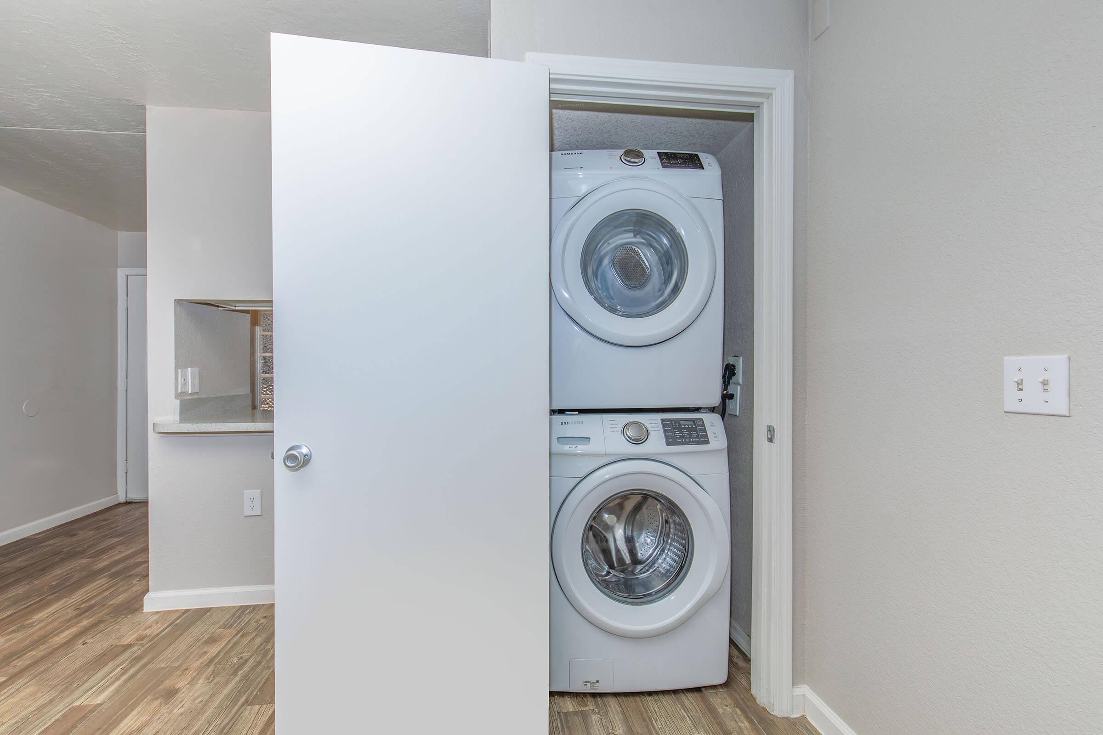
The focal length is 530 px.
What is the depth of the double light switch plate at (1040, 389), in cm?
95.4
